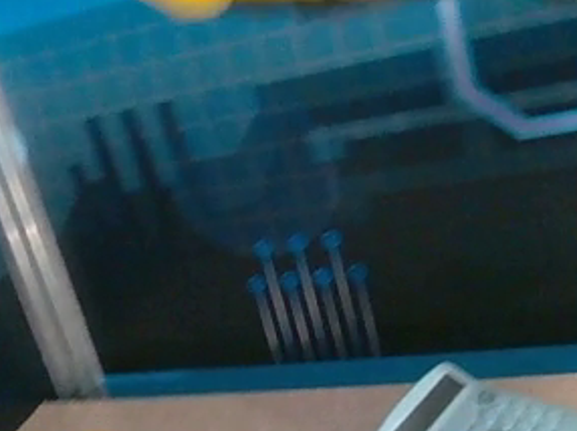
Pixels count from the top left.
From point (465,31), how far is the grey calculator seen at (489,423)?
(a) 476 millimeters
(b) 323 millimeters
(b) 323 millimeters
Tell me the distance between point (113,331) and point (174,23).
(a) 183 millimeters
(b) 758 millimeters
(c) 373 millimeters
(c) 373 millimeters
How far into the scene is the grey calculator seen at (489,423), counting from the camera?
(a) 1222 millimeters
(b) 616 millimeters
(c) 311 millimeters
(b) 616 millimeters
